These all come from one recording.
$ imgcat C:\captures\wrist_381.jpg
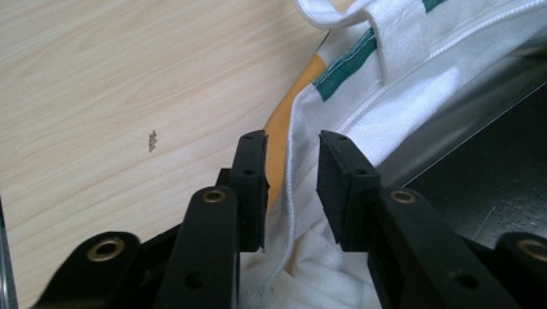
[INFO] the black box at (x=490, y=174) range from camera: 11.5 centimeters
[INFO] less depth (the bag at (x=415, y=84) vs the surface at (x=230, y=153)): the bag at (x=415, y=84)
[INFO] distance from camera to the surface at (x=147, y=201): 18.3 centimeters
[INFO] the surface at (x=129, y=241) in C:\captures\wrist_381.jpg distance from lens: 6.0 centimeters
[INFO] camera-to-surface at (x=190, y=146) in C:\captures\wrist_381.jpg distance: 19.3 centimeters
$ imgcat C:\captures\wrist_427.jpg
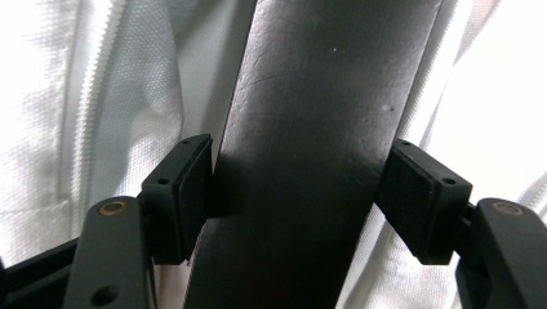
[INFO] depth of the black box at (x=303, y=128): 7.4 centimeters
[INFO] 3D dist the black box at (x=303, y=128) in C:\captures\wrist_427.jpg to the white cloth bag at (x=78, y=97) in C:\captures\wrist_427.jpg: 5.8 centimeters
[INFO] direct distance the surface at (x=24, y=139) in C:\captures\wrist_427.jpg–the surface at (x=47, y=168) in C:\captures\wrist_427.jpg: 1.0 centimeters
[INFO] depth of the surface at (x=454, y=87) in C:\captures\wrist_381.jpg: 13.7 centimeters
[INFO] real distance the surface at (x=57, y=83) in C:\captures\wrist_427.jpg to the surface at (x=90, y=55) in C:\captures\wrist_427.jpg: 1.1 centimeters
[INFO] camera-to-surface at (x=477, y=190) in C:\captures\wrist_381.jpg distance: 11.4 centimeters
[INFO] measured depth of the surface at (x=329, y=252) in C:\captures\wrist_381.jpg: 12.8 centimeters
